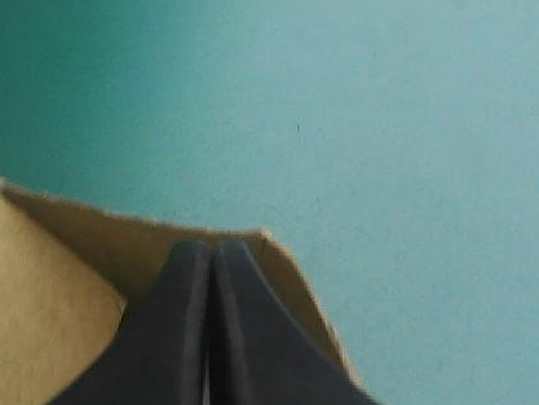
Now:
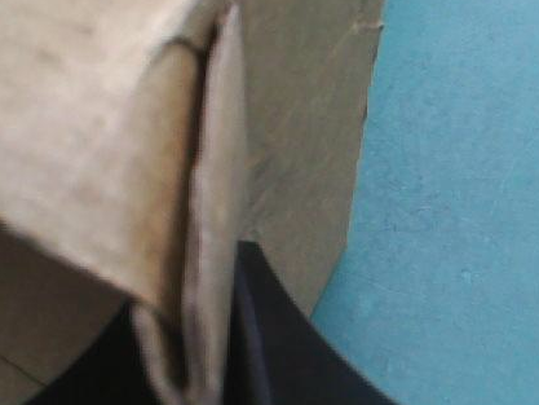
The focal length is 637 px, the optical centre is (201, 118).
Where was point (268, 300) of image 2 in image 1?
on the gripper
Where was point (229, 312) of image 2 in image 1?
on the gripper
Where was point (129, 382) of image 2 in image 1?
on the gripper
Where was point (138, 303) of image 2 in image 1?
on the gripper
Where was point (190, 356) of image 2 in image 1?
on the gripper
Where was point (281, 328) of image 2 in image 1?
on the gripper
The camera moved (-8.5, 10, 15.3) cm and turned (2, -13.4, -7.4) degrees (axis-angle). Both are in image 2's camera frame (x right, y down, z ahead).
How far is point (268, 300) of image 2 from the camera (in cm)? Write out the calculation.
Match in image 1: it moves with the camera, so can't triangulate
Depth ~ 9.5 cm
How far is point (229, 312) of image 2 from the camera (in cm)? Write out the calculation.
Match in image 1: it moves with the camera, so can't triangulate
Depth ~ 9.6 cm
